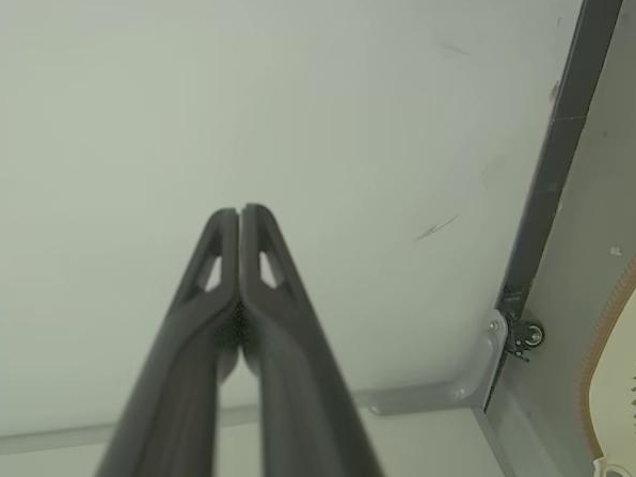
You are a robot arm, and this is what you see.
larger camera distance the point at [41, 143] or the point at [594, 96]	the point at [594, 96]
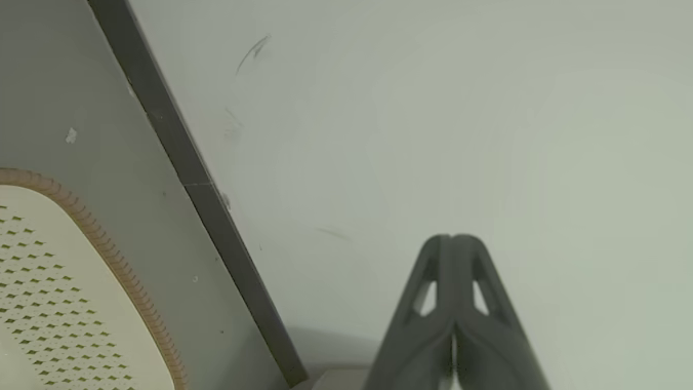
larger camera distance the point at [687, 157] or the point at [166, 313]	the point at [166, 313]
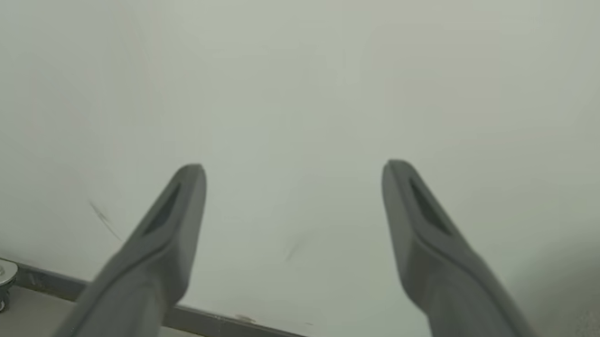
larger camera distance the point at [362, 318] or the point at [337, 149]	the point at [362, 318]
